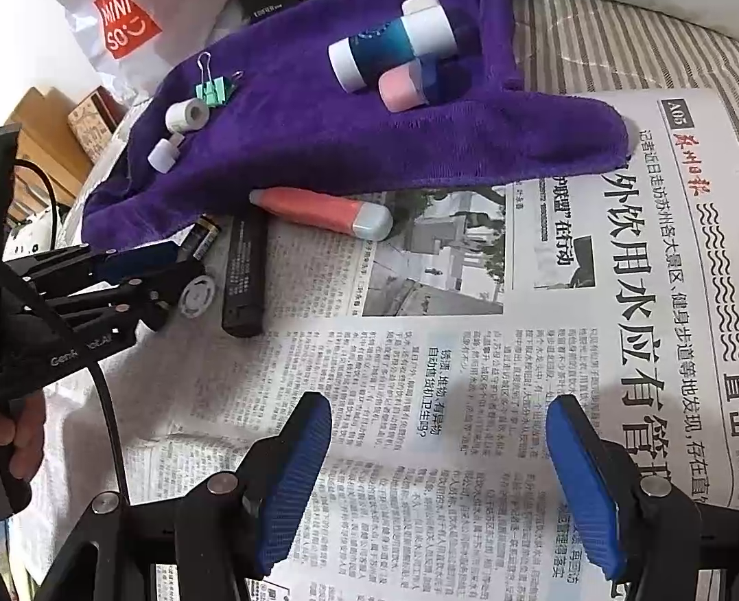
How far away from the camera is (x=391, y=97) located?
21.4 cm

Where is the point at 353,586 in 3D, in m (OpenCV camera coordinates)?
(-0.010, 0.104, 0.130)

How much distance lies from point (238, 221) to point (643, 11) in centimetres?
30.5

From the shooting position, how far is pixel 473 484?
0.127 metres

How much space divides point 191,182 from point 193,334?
8.8 centimetres

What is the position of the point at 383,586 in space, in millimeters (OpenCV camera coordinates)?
(1, 101, 126)

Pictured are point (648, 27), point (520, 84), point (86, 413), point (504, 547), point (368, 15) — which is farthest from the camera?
point (368, 15)

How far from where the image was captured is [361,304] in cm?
18.4

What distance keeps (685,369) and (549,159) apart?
0.103 meters

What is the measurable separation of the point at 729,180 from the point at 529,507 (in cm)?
15.6

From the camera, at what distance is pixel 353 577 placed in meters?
0.131

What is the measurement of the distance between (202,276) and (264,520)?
179mm

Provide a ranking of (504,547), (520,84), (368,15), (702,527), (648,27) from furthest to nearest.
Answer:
(368,15) > (648,27) > (520,84) > (504,547) > (702,527)

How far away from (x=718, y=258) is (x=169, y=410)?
0.870 ft

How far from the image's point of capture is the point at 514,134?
0.156m

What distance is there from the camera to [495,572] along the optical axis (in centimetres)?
11.3

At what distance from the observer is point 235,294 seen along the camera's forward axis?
20.6 cm

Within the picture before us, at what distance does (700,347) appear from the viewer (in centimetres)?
11.3

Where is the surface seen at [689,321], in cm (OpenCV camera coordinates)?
(11.3, 0.8, 11.9)

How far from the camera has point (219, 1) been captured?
1.270ft

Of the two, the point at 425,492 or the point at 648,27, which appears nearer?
the point at 425,492

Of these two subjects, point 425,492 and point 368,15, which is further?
point 368,15

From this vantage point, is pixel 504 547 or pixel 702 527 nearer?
pixel 702 527
